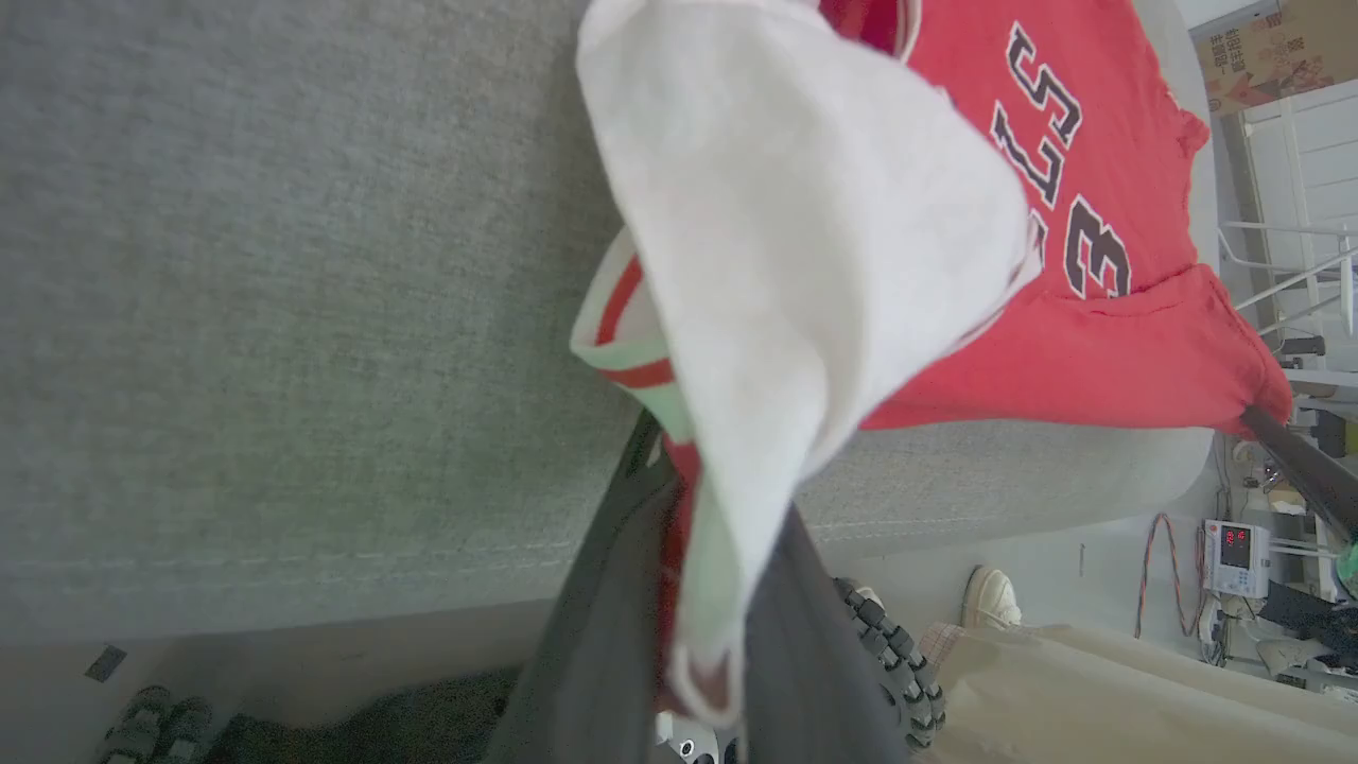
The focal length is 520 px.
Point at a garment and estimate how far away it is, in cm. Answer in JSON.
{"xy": [1040, 67], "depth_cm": 19.2}
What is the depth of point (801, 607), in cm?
6.2
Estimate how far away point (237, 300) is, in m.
0.081
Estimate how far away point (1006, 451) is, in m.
0.226
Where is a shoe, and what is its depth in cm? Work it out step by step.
Position in the image: (992, 611)
Endpoints: (964, 596), (1015, 598)
Apparent span = √((1015 - 964)² + (598 - 596)²) = 51 px
Physical span ≈ 8.4 cm
Depth = focal length × physical span / apparent span = 520 × 8.4 / 51 = 85.6 cm
